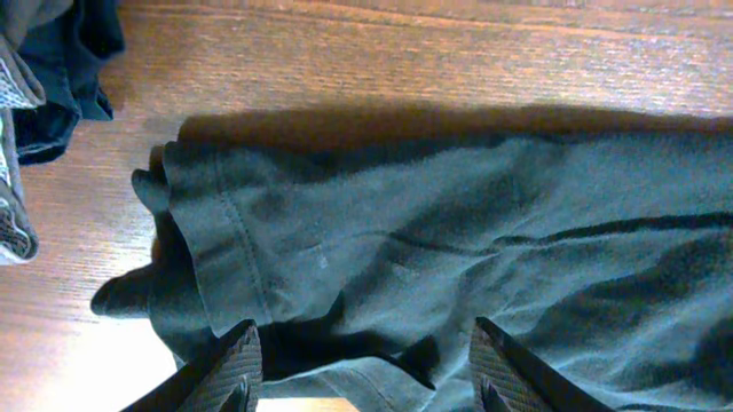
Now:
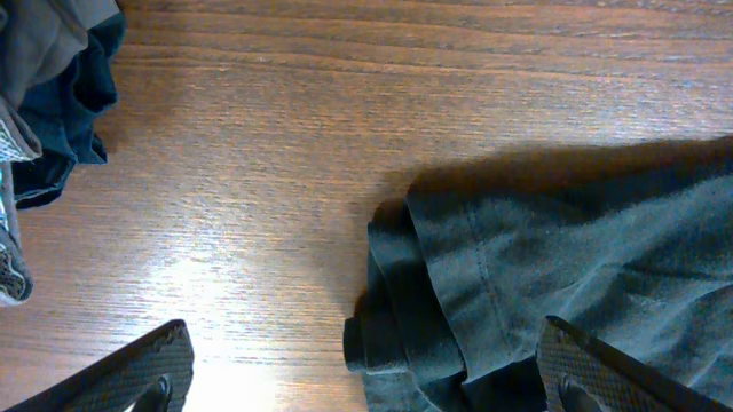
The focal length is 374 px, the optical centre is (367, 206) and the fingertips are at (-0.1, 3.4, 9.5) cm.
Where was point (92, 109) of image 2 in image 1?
[97, 55]
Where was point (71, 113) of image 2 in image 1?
[75, 61]
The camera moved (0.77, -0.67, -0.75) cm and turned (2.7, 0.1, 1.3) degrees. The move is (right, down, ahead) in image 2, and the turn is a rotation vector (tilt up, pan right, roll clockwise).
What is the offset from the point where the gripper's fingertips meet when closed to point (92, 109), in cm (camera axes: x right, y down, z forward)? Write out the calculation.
Match in image 1: (97, 55)
Lens distortion: small
With the camera's turn undone = (97, 55) rotated by (-2.7, -0.1, -1.3) degrees = (98, 81)
Parallax in y = 81 - 109 = -28 px
Pixels from centre = 81 - 206 = -125 px
Depth = (focal length * move down - pixels from centre * move ahead) / parallax = (374 * (-0.67) - (-125) * (-0.75)) / (-28) = (-250.58 - 93.75) / (-28) = -344.33 / (-28) = 12.3 cm
Right of the camera: about -9.2 cm
Down from the camera: about -3.3 cm
Offset = (right, down, depth) - fingertips = (-9.2, -3.3, 12.3) - (-0.1, 3.4, 9.5) = (-9.1, -6.7, 2.8) cm
Between the fingers? no
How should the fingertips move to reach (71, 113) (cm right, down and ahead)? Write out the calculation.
Match in image 1: (75, 61)
Lens distortion: small
With the camera's turn undone = (75, 61) rotated by (-2.7, -0.1, -1.3) degrees = (76, 87)
Parallax in y = 87 - 113 = -26 px
Pixels from centre = 87 - 206 = -119 px
Depth = (focal length * move down - pixels from centre * move ahead) / parallax = (374 * (-0.67) - (-119) * (-0.75)) / (-26) = (-250.58 - 89.25) / (-26) = -339.83 / (-26) = 13.1 cm
Right of the camera = (x - centre x) * depth / focal length = (71 - 367) * 13.1 / 374 = -10.4 cm
Down from the camera = (y - centre y) * depth / focal length = (113 - 206) * 13.1 / 374 = -3.3 cm
Offset = (right, down, depth) - fingertips = (-10.4, -3.3, 13.1) - (-0.1, 3.4, 9.5) = (-10.3, -6.7, 3.6) cm
Between the fingers? no
